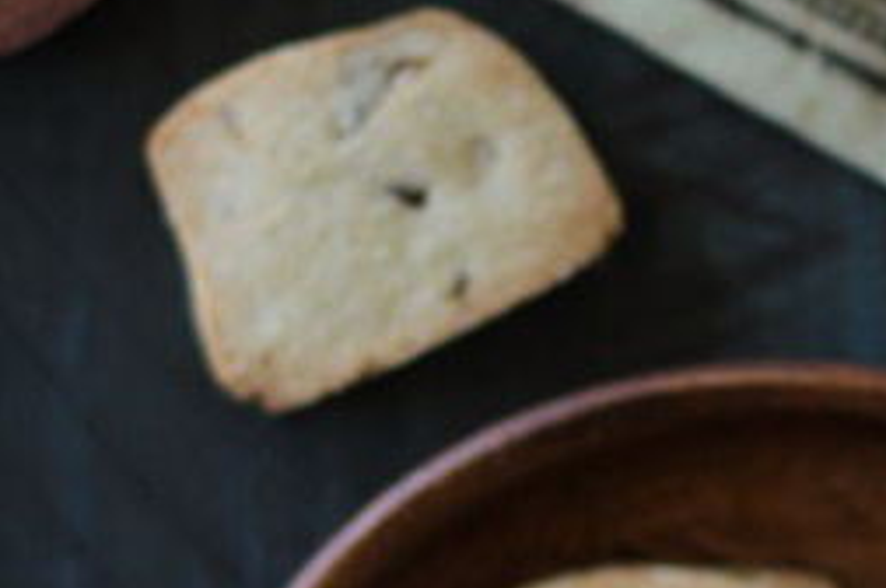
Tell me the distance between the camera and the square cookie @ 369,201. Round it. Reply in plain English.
Approximately 63 cm.
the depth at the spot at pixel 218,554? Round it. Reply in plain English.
64 cm.
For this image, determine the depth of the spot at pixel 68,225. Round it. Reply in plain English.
Depth: 64 cm.
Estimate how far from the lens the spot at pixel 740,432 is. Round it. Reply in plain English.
Its depth is about 63 cm.
